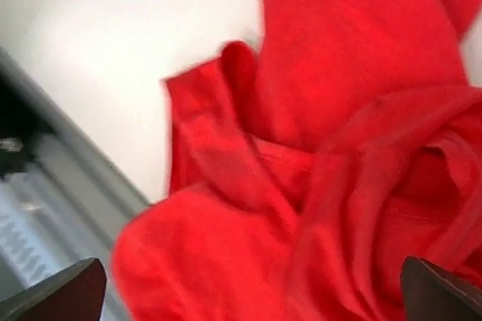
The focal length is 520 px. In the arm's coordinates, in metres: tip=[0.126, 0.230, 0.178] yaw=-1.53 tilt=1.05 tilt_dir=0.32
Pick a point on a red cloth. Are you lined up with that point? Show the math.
Red cloth: at (340, 153)
Spot straight below the gripper: (352, 270)
Error right in the picture ≈ -0.010 m
Error up in the picture ≈ 0.061 m
Picture right, in the arm's axes = (cos(yaw), sin(yaw)) = (cos(-1.53), sin(-1.53)) = (0.041, -0.999)
Picture up, in the arm's axes = (-sin(yaw), cos(yaw)) = (0.999, 0.041)
Move = error right × picture right + error up × picture up = -0.010 × (0.041, -0.999) + 0.061 × (0.999, 0.041) = (0.061, 0.012) m
Goal = tip + move = (0.126, 0.230) + (0.061, 0.012) = (0.187, 0.242) m
Length of the move = √(0.061² + 0.012²) = 0.062 m
Lined up (within 0.02 m)? 0.062 ≥ 0.02, so no
